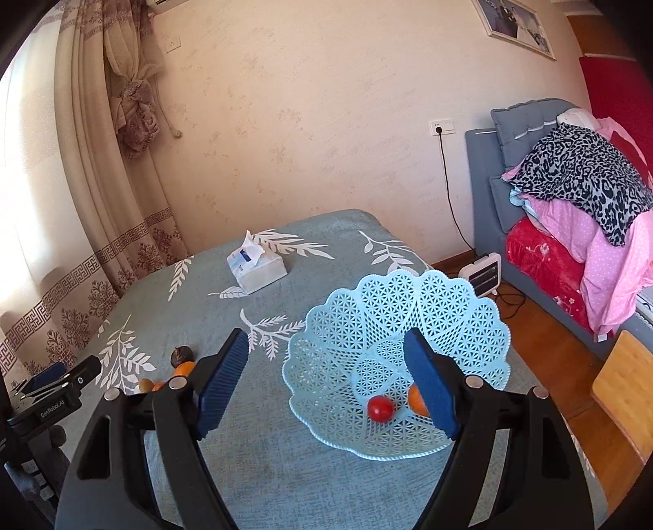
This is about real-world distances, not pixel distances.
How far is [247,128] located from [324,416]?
1210 millimetres

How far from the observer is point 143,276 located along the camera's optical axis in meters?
0.83

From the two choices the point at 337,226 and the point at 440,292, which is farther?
the point at 337,226

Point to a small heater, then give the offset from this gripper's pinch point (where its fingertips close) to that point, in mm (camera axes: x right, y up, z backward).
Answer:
(484, 279), offset (864, -30, -1025)

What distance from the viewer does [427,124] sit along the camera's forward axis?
3.733ft

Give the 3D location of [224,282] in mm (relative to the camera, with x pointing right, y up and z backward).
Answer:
(-220, -33, -528)

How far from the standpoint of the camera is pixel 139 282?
0.62 m

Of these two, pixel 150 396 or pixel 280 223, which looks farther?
pixel 280 223

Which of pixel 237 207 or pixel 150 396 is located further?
pixel 237 207

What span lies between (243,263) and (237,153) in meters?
0.85

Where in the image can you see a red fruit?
(380, 409)

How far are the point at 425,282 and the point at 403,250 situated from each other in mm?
175

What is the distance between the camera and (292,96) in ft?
3.27

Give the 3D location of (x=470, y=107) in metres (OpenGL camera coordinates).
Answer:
(0.895, 0.980, -1.104)

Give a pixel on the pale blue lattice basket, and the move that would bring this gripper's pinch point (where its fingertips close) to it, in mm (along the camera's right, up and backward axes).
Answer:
(449,310), offset (140, -12, -125)

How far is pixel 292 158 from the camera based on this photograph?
1.13 metres

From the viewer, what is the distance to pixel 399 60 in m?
0.96

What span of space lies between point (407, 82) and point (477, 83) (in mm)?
543

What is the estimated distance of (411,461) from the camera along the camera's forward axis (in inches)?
6.08

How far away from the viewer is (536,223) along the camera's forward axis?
92.8 centimetres
